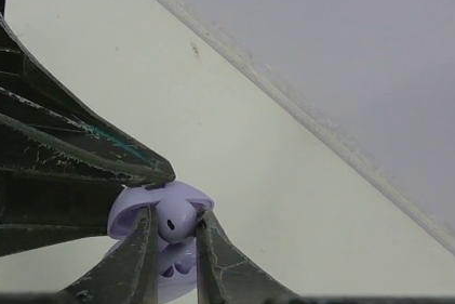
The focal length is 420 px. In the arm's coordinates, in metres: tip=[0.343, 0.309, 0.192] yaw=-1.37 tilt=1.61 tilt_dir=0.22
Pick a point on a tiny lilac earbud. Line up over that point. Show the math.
Tiny lilac earbud: at (176, 213)
Going straight down, the gripper lands at: (179, 216)
Error right in the image ≈ -0.001 m
Error up in the image ≈ 0.001 m
Image right, in the arm's axes = (cos(yaw), sin(yaw)) = (cos(-1.37), sin(-1.37)) = (0.199, -0.980)
Image up, in the arm's axes = (-sin(yaw), cos(yaw)) = (0.980, 0.199)
Move = error right · image right + error up · image up = -0.001 · (0.199, -0.980) + 0.001 · (0.980, 0.199) = (0.001, 0.001) m
Goal = tip + move = (0.343, 0.309) + (0.001, 0.001) = (0.344, 0.310) m
Distance to move = √(0.001² + 0.001²) = 0.001 m
Lined up to begin with (within 0.02 m)? 0.001 < 0.02, so yes
